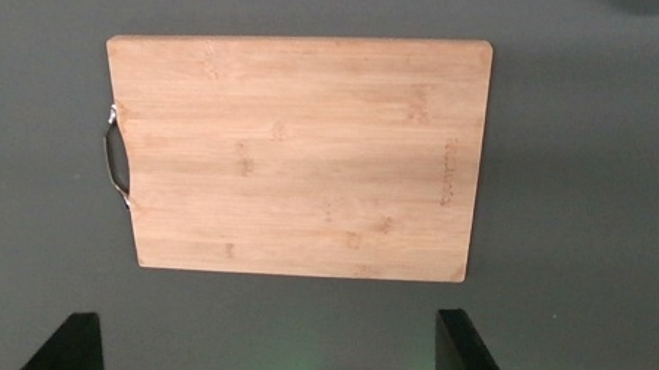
the wooden cutting board measured width (cm): 32.4
depth reading for the wooden cutting board (cm): 52.4
